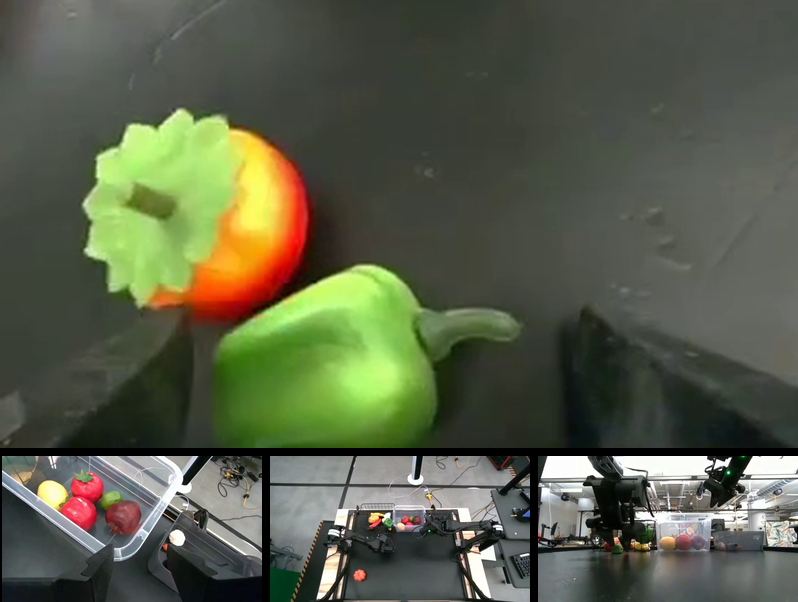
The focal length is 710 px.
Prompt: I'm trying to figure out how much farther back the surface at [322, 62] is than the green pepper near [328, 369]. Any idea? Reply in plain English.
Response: My estimate is 3.9 centimeters.

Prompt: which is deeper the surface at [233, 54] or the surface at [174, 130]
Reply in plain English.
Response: My answer is the surface at [233, 54].

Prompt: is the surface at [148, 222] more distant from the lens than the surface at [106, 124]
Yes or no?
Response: no

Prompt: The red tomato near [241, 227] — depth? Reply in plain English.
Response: Maybe 10.5 centimeters.

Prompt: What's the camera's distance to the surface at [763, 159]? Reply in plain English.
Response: 12.3 centimeters.

